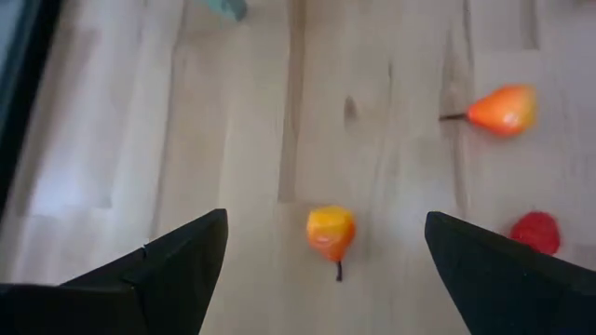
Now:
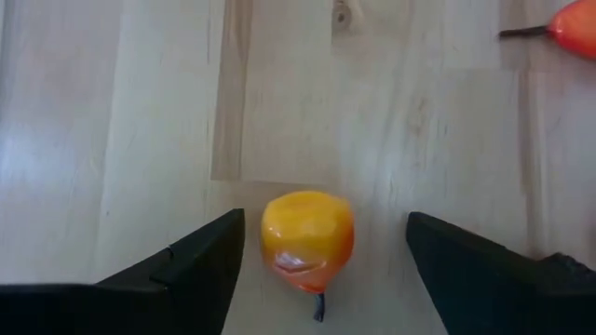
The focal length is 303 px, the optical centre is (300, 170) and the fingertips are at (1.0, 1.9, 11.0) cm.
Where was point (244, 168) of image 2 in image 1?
[296, 195]
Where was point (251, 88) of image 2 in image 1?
[300, 151]
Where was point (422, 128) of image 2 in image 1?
[397, 172]
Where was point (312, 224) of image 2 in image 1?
[334, 220]
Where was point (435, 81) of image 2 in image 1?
[403, 145]
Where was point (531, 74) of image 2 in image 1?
[459, 141]
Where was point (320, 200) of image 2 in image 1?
[338, 209]
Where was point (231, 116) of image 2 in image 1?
[289, 166]
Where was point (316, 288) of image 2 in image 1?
[336, 256]
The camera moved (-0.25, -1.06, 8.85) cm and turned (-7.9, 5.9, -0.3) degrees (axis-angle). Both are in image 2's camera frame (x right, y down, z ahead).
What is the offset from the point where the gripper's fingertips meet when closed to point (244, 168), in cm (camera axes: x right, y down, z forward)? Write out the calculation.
In image 1: (296, 195)
Lens distortion: small
Without the rotation = (296, 195) rotated by (7.9, -5.9, 0.3) degrees = (265, 153)
Parallax in x = 265 - 244 = 21 px
Pixels from centre = 265 - 300 = -35 px
Depth = (focal length * move right - pixels from centre * move ahead) / parallax = (303 * (-0.25) - (-35) * 8.85) / 21 = (-75.75 - (-309.75)) / 21 = 234 / 21 = 11.1 cm
Right of the camera = (x - centre x) * depth / focal length = (244 - 300) * 11.1 / 303 = -2.1 cm
Down from the camera = (y - centre y) * depth / focal length = (168 - 170) * 11.1 / 303 = -0.1 cm
From the fingertips = (right, down, depth) - fingertips = (-2.1, -0.1, 11.1) - (1.0, 1.9, 11.0) = (-3.1, -2.0, 0.1) cm
If I closed now, would that point be between the fingertips? no
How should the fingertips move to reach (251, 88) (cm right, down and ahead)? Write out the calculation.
In image 1: (300, 151)
Lens distortion: small
Without the rotation = (300, 151) rotated by (7.9, -5.9, 0.3) degrees = (269, 108)
Parallax in y = 108 - 88 = 20 px
Pixels from centre = 108 - 170 = -62 px
Depth = (focal length * move down - pixels from centre * move ahead) / parallax = (303 * (-1.06) - (-62) * 8.85) / 20 = (-321.18 - (-548.7)) / 20 = 227.52 / 20 = 11.4 cm
Right of the camera = (x - centre x) * depth / focal length = (251 - 300) * 11.4 / 303 = -1.8 cm
Down from the camera = (y - centre y) * depth / focal length = (88 - 170) * 11.4 / 303 = -3.1 cm
From the fingertips = (right, down, depth) - fingertips = (-1.8, -3.1, 11.4) - (1.0, 1.9, 11.0) = (-2.8, -5.0, 0.4) cm
If I closed now, would that point be between the fingertips? no
